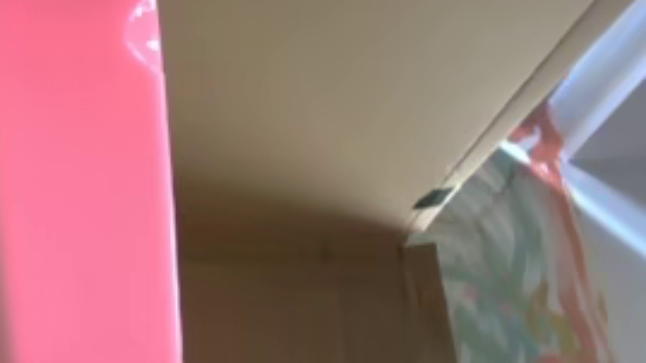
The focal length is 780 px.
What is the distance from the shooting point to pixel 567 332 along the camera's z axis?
2857 mm

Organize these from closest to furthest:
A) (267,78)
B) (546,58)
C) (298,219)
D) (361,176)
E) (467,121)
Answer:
1. (267,78)
2. (546,58)
3. (467,121)
4. (361,176)
5. (298,219)

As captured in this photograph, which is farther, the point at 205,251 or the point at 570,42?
the point at 205,251

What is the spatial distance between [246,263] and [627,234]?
2424mm

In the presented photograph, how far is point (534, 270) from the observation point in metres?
2.967

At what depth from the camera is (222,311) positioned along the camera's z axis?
0.954 metres

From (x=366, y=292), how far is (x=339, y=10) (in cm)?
43.9

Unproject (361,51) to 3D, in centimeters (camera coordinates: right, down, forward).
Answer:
(2.9, -10.9, 70.2)

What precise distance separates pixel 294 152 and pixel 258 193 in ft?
0.260

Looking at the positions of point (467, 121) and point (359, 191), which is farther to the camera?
point (359, 191)

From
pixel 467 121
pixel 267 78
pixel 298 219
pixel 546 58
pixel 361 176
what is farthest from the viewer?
pixel 298 219

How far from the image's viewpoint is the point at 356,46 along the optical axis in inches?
27.47

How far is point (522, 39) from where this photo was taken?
0.734 m

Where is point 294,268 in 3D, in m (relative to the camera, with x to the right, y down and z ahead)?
(-0.039, 0.111, 1.001)

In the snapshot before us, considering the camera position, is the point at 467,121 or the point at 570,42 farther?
the point at 467,121

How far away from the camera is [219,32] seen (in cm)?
64.3

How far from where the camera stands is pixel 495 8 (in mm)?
690

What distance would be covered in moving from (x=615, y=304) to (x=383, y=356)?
2.219 meters

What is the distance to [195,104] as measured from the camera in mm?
714

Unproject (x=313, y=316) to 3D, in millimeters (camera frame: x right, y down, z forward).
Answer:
(-14, 168, 971)

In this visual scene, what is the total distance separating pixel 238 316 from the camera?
3.135ft

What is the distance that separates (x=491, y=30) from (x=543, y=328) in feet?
7.604

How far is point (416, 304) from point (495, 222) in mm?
2109
